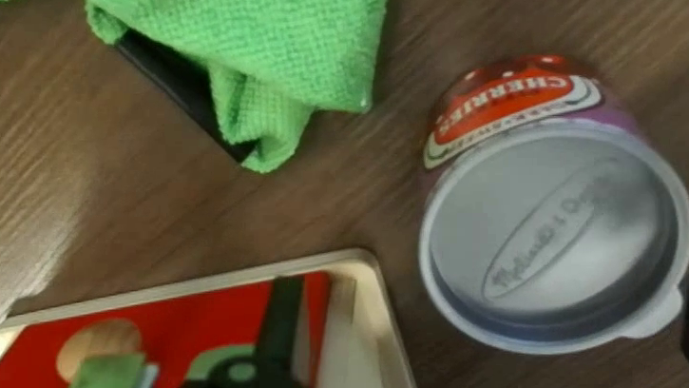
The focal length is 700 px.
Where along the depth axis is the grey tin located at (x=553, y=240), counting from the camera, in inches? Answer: 7.0 in
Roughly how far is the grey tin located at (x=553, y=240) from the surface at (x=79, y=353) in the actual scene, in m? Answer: 0.133 m
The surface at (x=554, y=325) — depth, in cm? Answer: 19.2 cm
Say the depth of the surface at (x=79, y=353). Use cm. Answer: 19.6 cm
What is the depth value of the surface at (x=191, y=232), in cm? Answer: 24.7 cm
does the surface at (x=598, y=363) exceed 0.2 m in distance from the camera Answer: yes
